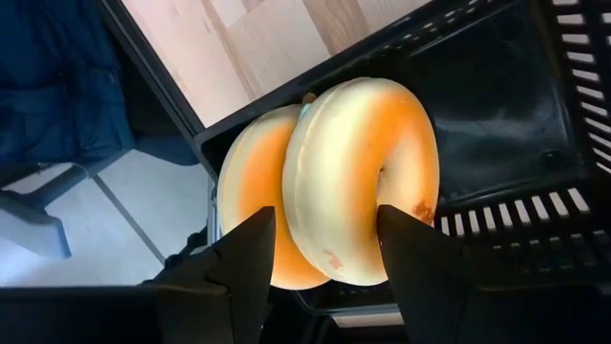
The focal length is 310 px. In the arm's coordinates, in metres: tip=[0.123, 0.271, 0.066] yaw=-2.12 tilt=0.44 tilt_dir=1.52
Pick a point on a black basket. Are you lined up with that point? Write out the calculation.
Black basket: pixel (495, 143)
Going straight down, the gripper lands at: (333, 224)
Error right in the image ≈ 0.057 m
Error up in the image ≈ 0.005 m
Image right, in the arm's axes = (cos(yaw), sin(yaw)) = (cos(-2.12), sin(-2.12)) = (-0.522, -0.853)
Image up, in the arm's axes = (-sin(yaw), cos(yaw)) = (0.853, -0.522)
Move = error right * image right + error up * image up = 0.057 * (-0.522, -0.853) + 0.005 * (0.853, -0.522) = (-0.025, -0.051) m
Goal = tip + move = (0.123, 0.271) + (-0.025, -0.051) = (0.098, 0.220) m
Length of the move = sqrt((-0.025)^2 + (-0.051)^2) = 0.057 m
Lined up (within 0.02 m)? 0.057 >= 0.02, so no
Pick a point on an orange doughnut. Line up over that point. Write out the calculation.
Orange doughnut: pixel (368, 182)
Going straight down, the gripper lands at: (333, 224)
Error right in the image ≈ 0.008 m
Error up in the image ≈ 0.013 m
Image right, in the arm's axes = (cos(yaw), sin(yaw)) = (cos(-2.12), sin(-2.12)) = (-0.522, -0.853)
Image up, in the arm's axes = (-sin(yaw), cos(yaw)) = (0.853, -0.522)
Move = error right * image right + error up * image up = 0.008 * (-0.522, -0.853) + 0.013 * (0.853, -0.522) = (0.007, -0.014) m
Goal = tip + move = (0.123, 0.271) + (0.007, -0.014) = (0.130, 0.257) m
Length of the move = sqrt(0.007^2 + (-0.014)^2) = 0.016 m
Already lined up (within 0.02 m)? 0.016 < 0.02, so yes
